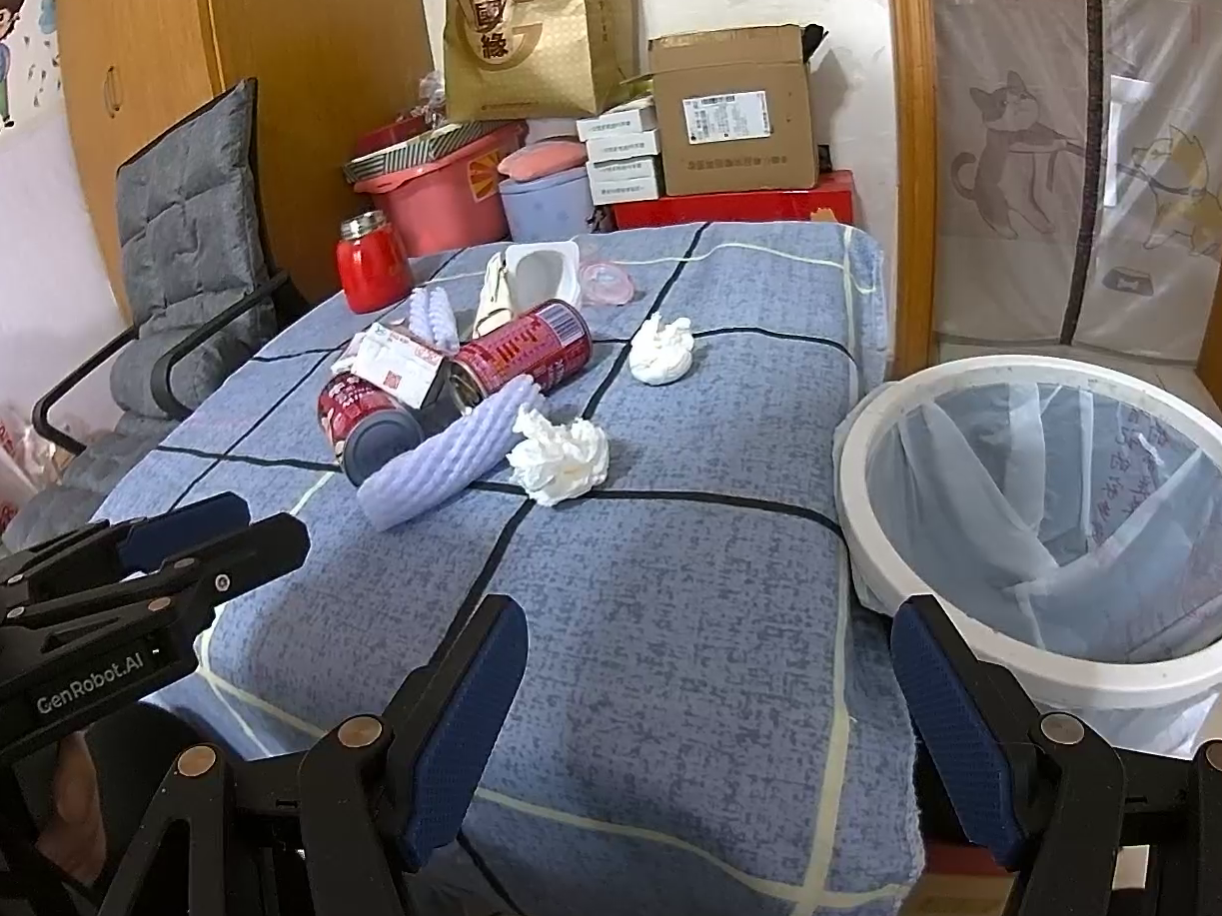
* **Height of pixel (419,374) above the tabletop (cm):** 4.1
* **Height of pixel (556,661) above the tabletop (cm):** 0.0
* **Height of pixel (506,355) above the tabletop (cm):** 3.8
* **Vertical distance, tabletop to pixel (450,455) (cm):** 2.3
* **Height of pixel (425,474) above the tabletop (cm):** 2.2
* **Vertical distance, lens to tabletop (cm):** 18.3
